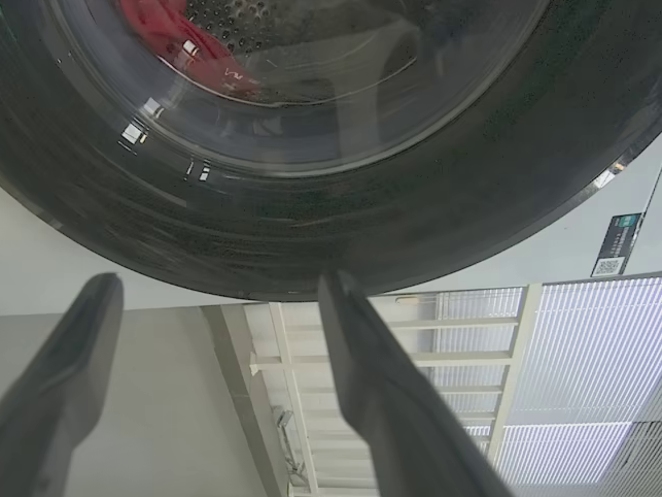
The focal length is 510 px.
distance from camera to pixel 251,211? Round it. 15 in from the camera.
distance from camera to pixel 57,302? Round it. 18 in from the camera.
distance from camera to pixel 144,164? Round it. 14 in from the camera.
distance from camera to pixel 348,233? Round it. 15 in from the camera.
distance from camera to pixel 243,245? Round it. 15 in from the camera.
